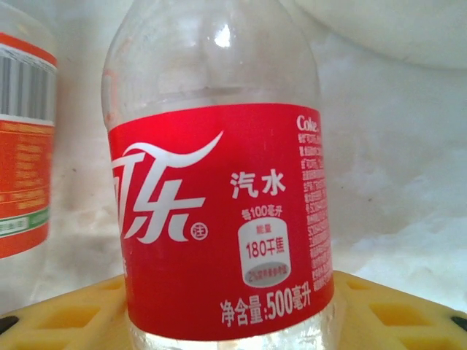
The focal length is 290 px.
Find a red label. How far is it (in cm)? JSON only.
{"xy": [221, 185], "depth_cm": 5.6}
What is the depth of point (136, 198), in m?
0.059
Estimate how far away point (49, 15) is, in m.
0.136
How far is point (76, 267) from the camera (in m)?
0.138
